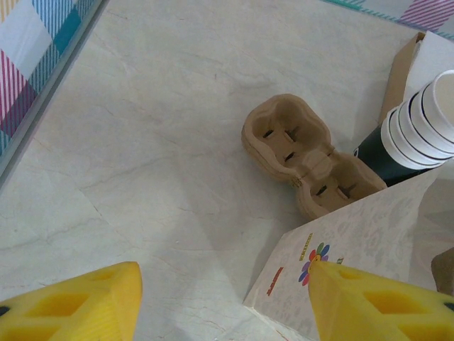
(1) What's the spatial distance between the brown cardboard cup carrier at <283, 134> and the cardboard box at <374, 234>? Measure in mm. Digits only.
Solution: 255
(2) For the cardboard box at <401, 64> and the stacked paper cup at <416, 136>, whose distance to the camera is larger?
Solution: cardboard box
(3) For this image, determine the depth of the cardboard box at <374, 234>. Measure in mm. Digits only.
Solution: 177
